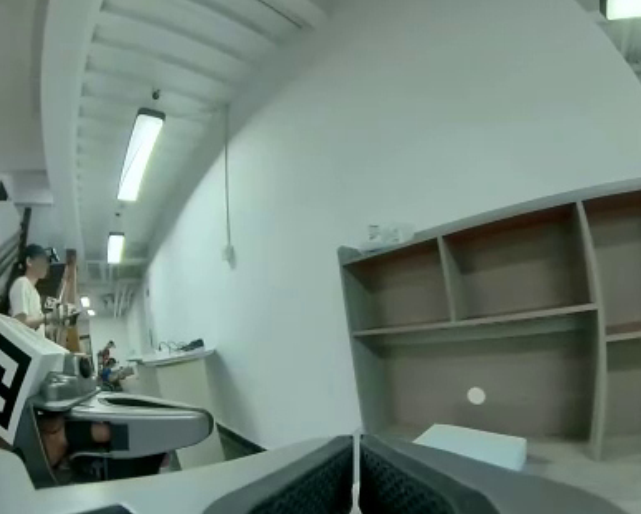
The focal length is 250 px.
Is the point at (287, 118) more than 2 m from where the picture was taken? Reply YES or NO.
NO.

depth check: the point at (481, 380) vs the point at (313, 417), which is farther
point at (313, 417)

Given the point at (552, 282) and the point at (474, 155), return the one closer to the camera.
point at (552, 282)

